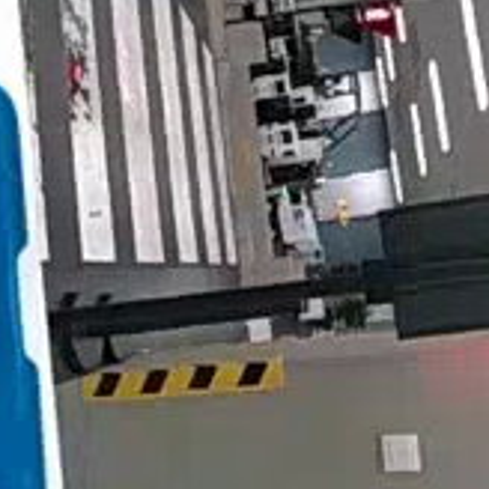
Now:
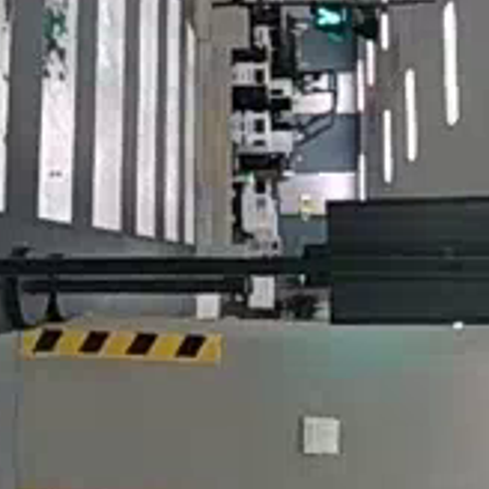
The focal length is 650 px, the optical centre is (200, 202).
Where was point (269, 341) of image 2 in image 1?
[331, 360]
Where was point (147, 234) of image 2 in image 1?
[190, 260]
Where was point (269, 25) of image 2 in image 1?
[284, 35]
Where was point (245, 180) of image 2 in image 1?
[279, 192]
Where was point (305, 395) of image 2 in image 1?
[378, 412]
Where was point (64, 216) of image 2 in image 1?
[108, 254]
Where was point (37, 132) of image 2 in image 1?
[71, 176]
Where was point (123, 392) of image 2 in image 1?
[191, 428]
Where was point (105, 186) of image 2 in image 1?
[144, 219]
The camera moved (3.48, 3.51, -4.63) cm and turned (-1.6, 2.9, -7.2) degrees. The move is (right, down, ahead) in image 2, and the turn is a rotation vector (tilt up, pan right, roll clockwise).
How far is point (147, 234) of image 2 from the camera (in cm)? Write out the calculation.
Same point in image 1: (190, 260)
Lens distortion: small
With the camera's turn undone = (190, 260) rotated by (1.6, -2.9, 7.2) degrees = (151, 238)
Shift in x = 151 - 147 = 4 px, too small to triangulate
Estimated depth: about 463.2 cm
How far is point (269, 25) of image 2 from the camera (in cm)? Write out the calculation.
Same point in image 1: (284, 35)
Lens distortion: small
With the camera's turn undone = (284, 35) rotated by (1.6, -2.9, 7.2) degrees = (273, 26)
Shift in x = 273 - 269 = 4 px, too small to triangulate
Estimated depth: about 773.4 cm
